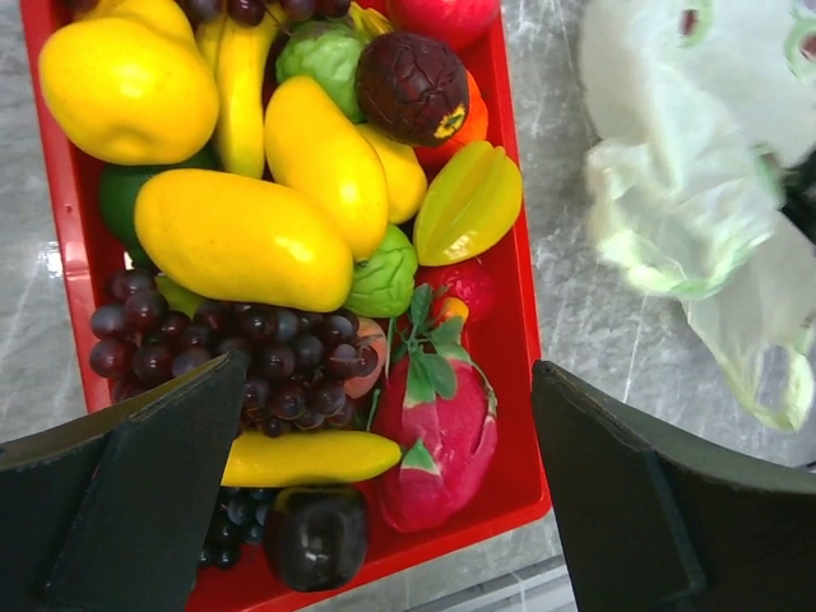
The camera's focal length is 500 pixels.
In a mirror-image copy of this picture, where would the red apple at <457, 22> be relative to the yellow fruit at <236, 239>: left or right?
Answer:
left
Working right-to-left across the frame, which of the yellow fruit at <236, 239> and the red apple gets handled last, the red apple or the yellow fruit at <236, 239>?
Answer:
the yellow fruit
